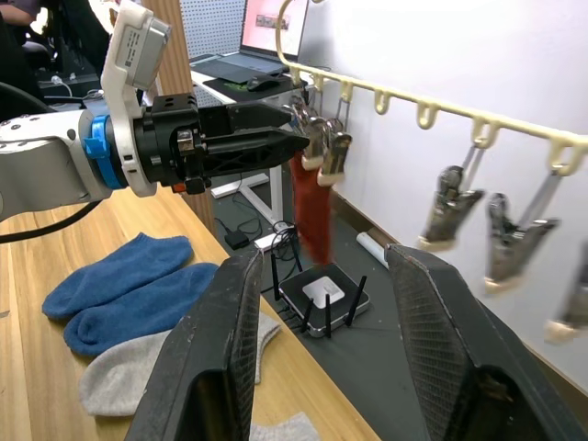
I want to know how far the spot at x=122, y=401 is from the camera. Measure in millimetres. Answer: 345 mm.
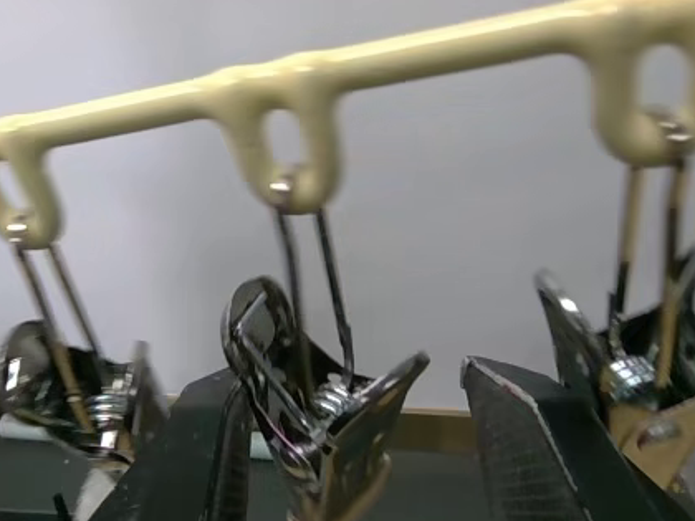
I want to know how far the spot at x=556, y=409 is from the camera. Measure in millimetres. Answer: 79 mm.
